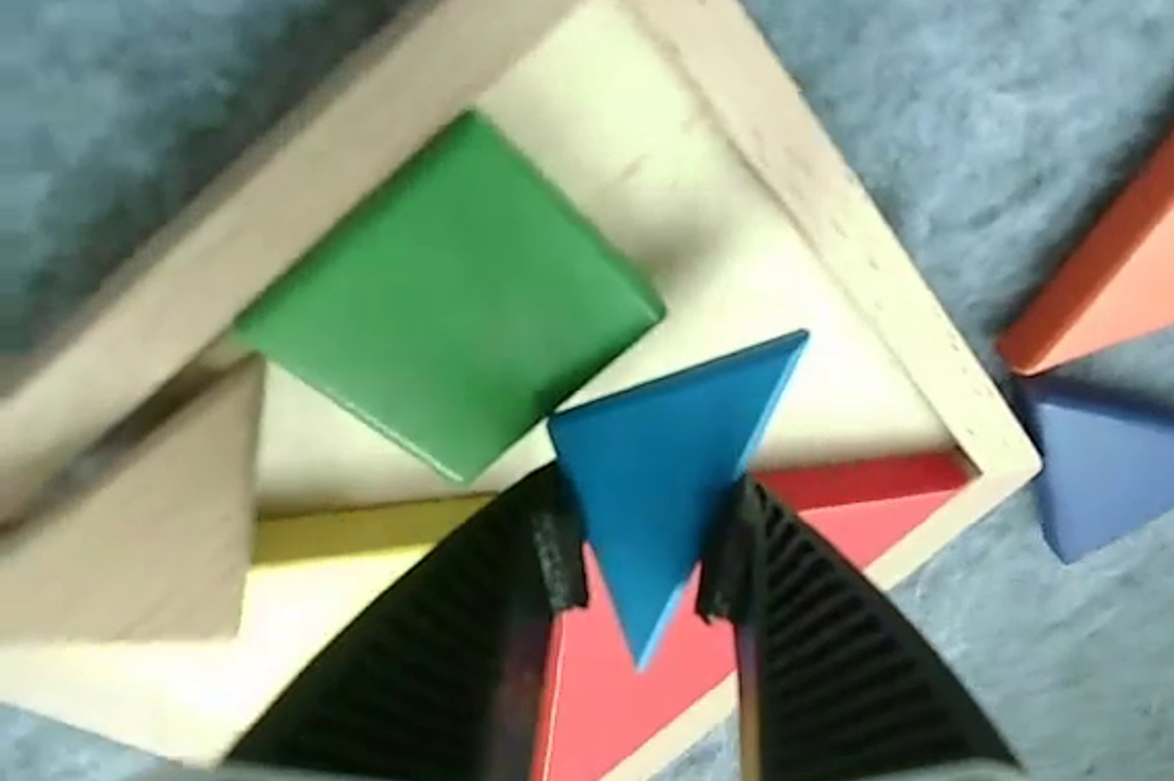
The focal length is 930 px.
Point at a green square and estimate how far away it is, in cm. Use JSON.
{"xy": [447, 314], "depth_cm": 10.1}
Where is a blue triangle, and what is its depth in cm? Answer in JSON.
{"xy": [676, 437], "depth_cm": 11.0}
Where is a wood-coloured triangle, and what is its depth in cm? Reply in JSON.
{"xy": [146, 522], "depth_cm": 9.9}
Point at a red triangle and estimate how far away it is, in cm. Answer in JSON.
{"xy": [852, 499], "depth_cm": 14.2}
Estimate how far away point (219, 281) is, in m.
0.09
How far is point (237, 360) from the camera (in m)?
0.10
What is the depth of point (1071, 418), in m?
0.15
